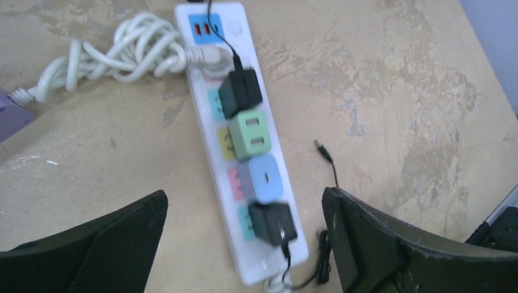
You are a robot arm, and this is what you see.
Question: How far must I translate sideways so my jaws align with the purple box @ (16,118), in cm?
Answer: left by 20.6

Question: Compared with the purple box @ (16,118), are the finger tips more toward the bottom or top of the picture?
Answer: bottom

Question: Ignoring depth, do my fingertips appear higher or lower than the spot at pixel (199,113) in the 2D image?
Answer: lower

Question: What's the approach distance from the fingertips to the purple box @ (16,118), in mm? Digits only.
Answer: 90

